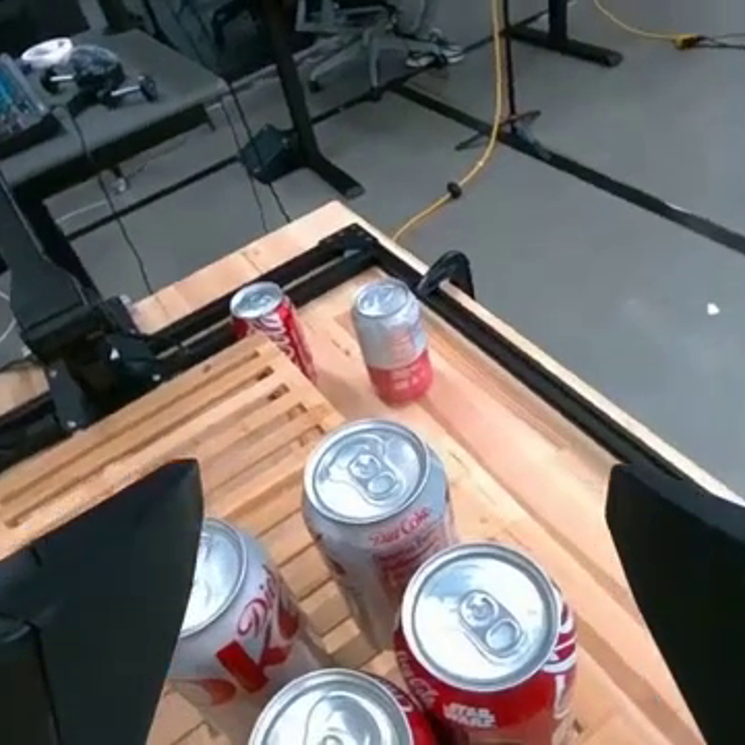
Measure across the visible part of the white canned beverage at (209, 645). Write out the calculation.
Actual size ~ 5.8 cm
Edge pixels: (172, 682), (278, 578)
Size in pixels = sqrt((278 - 172)**2 + (682 - 578)**2) = 148 px
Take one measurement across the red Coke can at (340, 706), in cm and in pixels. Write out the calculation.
Actual size ~ 5.0 cm
Edge pixels: (267, 706), (419, 706)
Size in pixels = 419 - 267 = 152 px
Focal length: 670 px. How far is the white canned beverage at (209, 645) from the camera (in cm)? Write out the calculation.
Distance = focal length * actual size / size in pixels = 670 * 5.8 / 148 = 26.3 cm
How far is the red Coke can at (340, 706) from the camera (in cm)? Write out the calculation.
Distance = focal length * actual size / size in pixels = 670 * 5.0 / 152 = 22.0 cm
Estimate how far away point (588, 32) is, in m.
3.28
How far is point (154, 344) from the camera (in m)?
0.83
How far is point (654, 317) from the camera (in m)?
1.86
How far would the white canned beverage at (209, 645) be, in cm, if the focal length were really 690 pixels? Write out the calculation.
Distance = focal length * actual size / size in pixels = 690 * 5.8 / 148 = 27.0 cm
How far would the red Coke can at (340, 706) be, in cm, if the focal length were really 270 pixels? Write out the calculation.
Distance = focal length * actual size / size in pixels = 270 * 5.0 / 152 = 8.9 cm
